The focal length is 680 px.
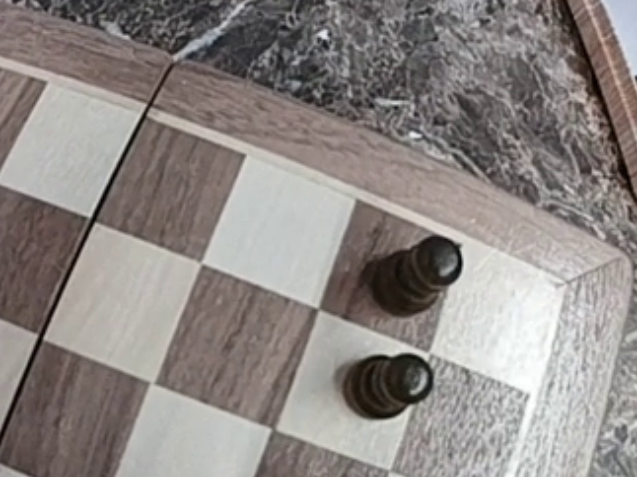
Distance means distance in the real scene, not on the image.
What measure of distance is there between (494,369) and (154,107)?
0.11 m

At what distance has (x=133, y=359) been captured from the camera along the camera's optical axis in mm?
149

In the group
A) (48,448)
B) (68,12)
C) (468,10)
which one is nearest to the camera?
(48,448)

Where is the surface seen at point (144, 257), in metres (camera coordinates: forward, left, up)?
(0.157, 0.041, -0.004)

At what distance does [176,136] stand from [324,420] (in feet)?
0.26

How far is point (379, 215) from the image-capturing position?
6.79 inches

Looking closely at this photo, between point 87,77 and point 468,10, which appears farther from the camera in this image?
point 468,10

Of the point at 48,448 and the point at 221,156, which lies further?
the point at 221,156

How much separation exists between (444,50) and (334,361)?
122 mm

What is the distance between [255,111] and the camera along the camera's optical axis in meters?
0.17

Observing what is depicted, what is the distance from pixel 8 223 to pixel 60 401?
4.5 cm

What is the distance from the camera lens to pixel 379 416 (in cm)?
15.0

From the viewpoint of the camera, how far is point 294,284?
0.533 feet

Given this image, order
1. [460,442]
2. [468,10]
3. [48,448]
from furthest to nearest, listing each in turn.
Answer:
[468,10]
[460,442]
[48,448]

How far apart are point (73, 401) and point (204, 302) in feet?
0.12

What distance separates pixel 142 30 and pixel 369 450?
14.4 centimetres

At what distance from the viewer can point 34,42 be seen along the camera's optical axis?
169 mm

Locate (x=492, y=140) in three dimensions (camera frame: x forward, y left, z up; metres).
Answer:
(0.217, -0.057, 0.033)

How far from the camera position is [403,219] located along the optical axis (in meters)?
0.17

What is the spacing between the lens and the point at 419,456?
15.6 cm

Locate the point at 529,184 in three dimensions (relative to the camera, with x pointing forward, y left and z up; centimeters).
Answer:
(21.5, -6.9, 1.9)

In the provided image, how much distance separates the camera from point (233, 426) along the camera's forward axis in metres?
0.15

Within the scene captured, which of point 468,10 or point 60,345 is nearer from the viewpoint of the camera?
point 60,345
